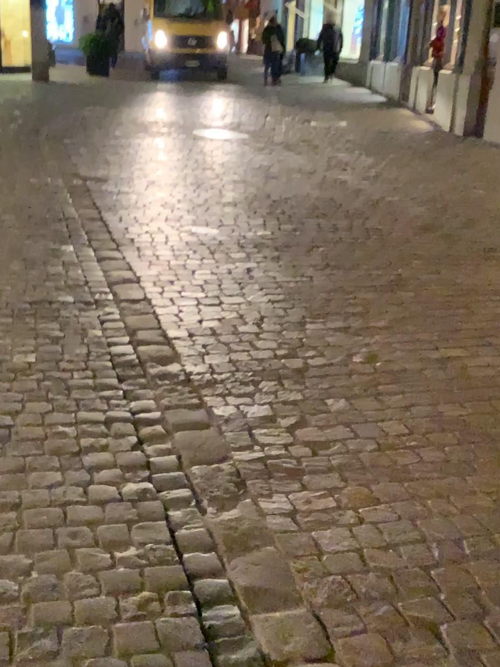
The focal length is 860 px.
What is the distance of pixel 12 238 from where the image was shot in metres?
4.86

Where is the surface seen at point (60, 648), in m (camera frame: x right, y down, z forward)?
(-0.40, 0.66, 1.80)

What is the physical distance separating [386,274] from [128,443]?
2.38m

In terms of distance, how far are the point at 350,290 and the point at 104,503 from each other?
232 centimetres

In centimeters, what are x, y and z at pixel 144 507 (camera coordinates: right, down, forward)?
(-29, 48, 236)

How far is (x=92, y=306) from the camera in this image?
392cm

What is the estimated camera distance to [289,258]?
192 inches

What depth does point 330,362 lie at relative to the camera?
136 inches

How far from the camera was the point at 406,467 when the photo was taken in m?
2.67

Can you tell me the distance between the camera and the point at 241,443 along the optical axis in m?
2.77

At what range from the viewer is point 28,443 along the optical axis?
8.66ft

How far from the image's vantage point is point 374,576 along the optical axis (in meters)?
2.13

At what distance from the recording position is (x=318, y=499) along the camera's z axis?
8.08 feet

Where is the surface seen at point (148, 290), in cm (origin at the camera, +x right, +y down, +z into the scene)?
(-50, -21, 420)
